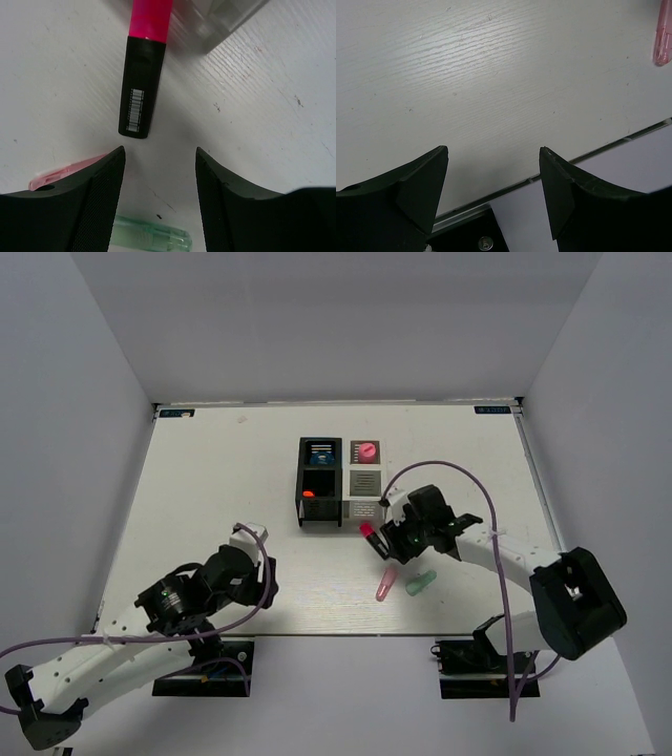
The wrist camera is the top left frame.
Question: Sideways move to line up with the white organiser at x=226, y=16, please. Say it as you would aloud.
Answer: Right forty-seven millimetres

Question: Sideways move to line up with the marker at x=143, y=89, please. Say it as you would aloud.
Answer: Left twelve millimetres

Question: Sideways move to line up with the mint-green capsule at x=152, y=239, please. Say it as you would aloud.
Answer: Left eight millimetres

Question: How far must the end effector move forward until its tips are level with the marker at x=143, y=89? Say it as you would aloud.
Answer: Thirty-four millimetres

